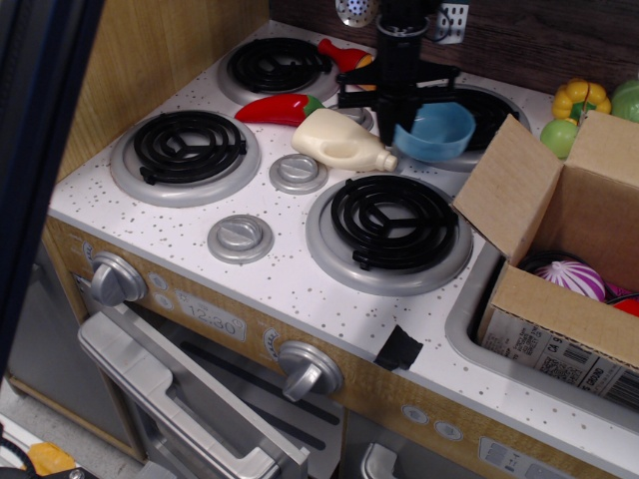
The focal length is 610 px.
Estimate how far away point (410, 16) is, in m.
0.45
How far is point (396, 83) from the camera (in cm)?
49.7
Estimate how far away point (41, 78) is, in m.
0.17
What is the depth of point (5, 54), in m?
0.17
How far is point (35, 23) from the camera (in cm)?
17.0
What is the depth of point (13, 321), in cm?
19.8
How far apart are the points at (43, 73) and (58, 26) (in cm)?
1.4
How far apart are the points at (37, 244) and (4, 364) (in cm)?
4.2
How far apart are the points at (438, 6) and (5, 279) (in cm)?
38.7
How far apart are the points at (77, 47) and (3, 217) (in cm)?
5.5
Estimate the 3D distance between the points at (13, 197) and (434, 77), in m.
0.39
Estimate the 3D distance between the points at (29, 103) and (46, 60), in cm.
1.3
